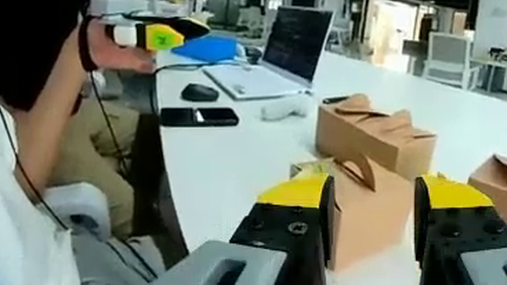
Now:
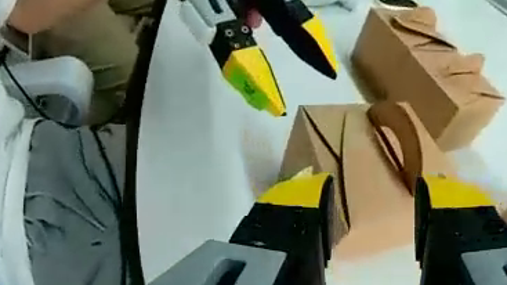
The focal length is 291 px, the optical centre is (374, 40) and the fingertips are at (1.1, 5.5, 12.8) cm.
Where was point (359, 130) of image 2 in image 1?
[331, 168]
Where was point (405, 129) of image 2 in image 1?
[362, 163]
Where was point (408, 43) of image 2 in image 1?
[351, 121]
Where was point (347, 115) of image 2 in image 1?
[320, 163]
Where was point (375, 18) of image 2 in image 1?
[323, 113]
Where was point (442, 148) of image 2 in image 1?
[403, 176]
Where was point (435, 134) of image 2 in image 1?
[391, 169]
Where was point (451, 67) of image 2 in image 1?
[386, 125]
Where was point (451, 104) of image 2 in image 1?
[392, 147]
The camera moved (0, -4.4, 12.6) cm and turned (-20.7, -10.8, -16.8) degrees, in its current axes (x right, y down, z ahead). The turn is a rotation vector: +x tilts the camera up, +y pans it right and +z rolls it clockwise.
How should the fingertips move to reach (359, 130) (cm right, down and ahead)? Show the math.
Match in image 1: (331, 168)
Lens distortion: too large to triangulate
Estimated depth: about 18.4 cm
Right of the camera: about -0.9 cm
Down from the camera: about 5.9 cm
From the fingertips = (right, down, depth) - fingertips = (-0.9, 5.9, 18.4) - (1.1, 5.5, 12.8) = (-2.0, 0.4, 5.6) cm
Between the fingers? no
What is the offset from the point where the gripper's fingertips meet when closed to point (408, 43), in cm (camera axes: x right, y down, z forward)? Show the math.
Match in image 1: (351, 121)
Lens distortion: too large to triangulate
Estimated depth: about 33.4 cm
Right of the camera = (x - centre x) * depth / focal length = (408 - 374) * 33.4 / 291 = 3.9 cm
Down from the camera = (y - centre y) * depth / focal length = (43 - 40) * 33.4 / 291 = 0.3 cm
From the fingertips = (right, down, depth) - fingertips = (3.9, 0.3, 33.4) - (1.1, 5.5, 12.8) = (2.8, -5.2, 20.6) cm
Between the fingers? no
